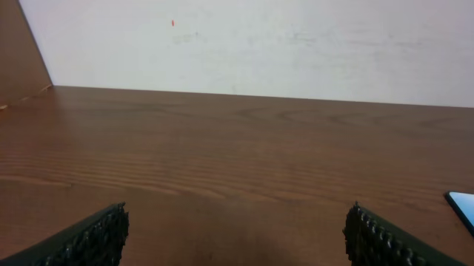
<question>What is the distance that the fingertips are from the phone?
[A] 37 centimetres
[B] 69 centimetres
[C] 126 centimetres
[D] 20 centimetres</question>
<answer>A</answer>
